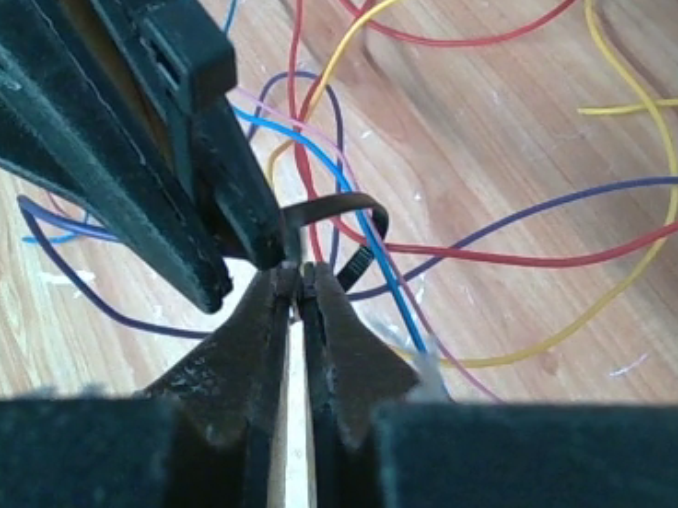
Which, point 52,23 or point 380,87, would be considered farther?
point 380,87

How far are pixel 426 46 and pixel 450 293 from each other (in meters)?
0.08

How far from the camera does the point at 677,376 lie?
0.20m

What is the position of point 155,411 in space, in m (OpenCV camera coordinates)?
(-0.009, 0.008, 0.035)

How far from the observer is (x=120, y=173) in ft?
0.28

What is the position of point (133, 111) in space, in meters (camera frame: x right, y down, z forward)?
(-0.025, -0.017, 0.085)

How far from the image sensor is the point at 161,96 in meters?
0.08

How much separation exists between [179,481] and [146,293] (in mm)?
257

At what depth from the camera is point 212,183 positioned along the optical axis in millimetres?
88

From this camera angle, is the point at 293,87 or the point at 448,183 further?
the point at 293,87

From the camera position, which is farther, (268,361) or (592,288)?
(592,288)

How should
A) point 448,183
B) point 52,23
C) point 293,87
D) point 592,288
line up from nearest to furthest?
1. point 52,23
2. point 592,288
3. point 448,183
4. point 293,87

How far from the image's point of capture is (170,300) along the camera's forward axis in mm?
281

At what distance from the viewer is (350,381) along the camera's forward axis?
3.45 inches

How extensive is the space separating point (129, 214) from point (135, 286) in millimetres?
208

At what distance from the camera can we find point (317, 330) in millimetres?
108

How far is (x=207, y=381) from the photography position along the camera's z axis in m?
0.09

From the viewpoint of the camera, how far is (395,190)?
24.1 centimetres

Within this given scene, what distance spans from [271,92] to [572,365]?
14.1 centimetres

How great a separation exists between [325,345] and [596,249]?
13.5 cm

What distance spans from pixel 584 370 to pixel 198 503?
18.5 cm

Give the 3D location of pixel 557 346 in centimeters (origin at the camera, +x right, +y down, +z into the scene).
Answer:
(6.3, 2.7, 21.5)

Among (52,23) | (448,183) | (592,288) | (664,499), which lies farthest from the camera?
(448,183)
